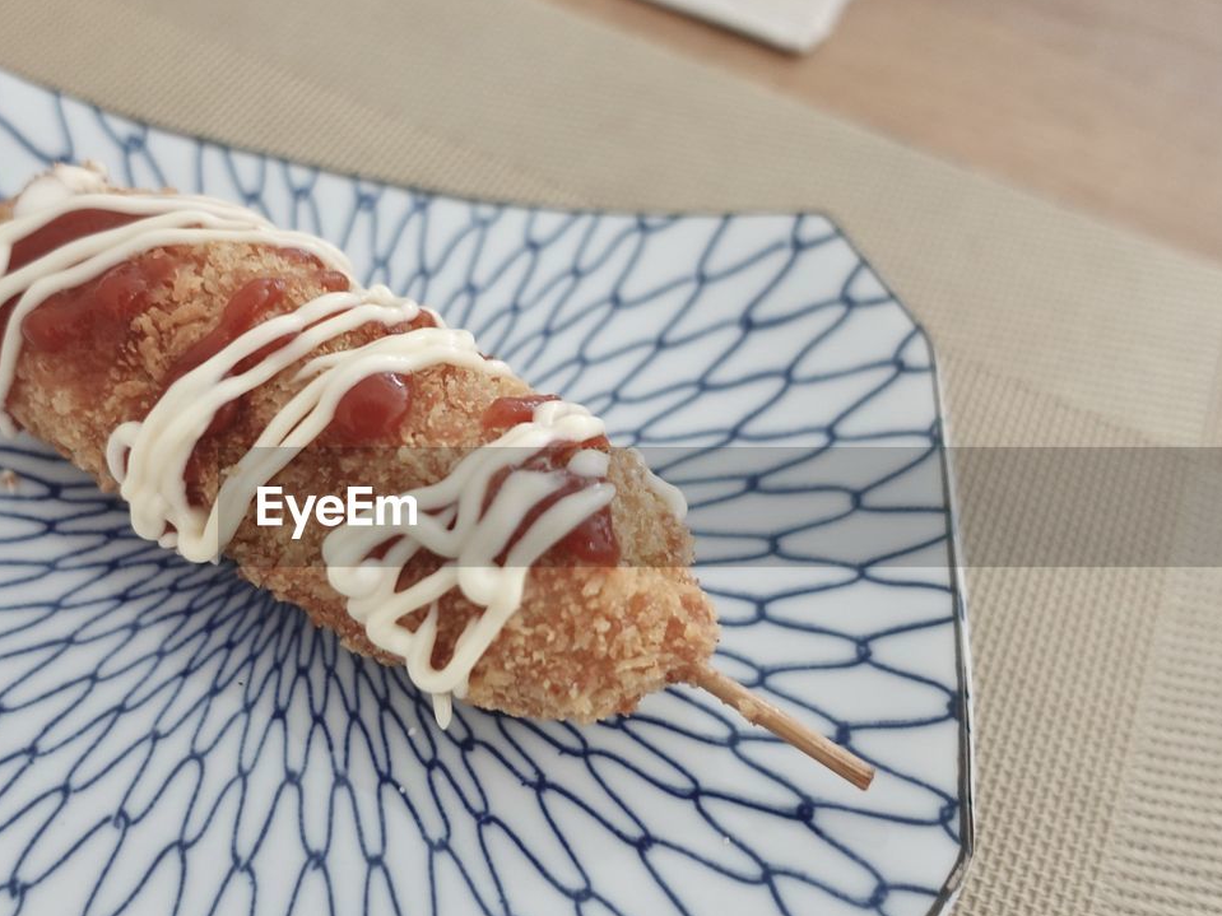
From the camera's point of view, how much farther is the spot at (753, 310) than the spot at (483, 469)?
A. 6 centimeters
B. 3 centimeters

A. 6 centimeters

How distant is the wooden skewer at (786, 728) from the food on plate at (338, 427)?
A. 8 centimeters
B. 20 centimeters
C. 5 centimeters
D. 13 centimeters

A. 8 centimeters

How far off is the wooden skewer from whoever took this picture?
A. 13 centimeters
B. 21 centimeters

B. 21 centimeters

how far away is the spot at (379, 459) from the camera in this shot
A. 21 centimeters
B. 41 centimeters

A. 21 centimeters

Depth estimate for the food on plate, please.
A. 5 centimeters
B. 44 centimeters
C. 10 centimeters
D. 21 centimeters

D. 21 centimeters

